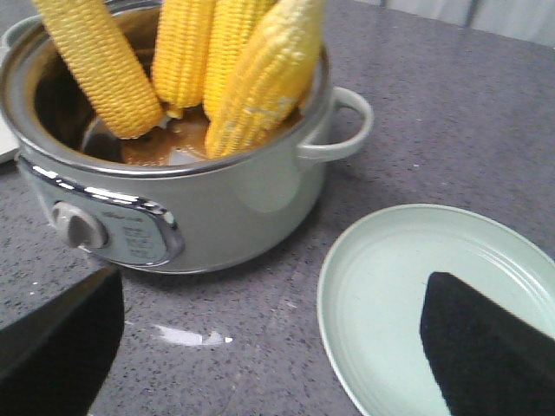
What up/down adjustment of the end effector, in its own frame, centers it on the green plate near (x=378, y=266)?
11.2 cm down

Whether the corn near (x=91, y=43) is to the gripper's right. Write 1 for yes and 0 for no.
0

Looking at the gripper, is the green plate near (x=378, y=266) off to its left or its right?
right

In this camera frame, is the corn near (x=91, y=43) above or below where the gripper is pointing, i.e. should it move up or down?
up

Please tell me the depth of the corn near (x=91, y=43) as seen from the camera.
32.1 cm

